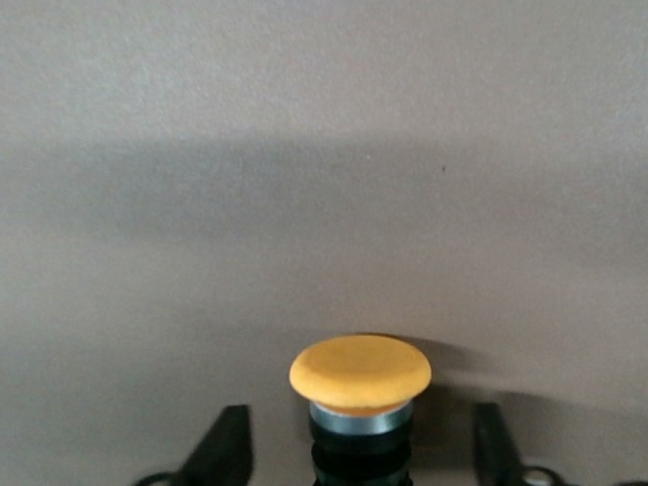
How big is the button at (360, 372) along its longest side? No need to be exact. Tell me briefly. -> Maybe 38 millimeters.
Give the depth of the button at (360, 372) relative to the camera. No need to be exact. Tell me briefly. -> It's 140 millimeters away.
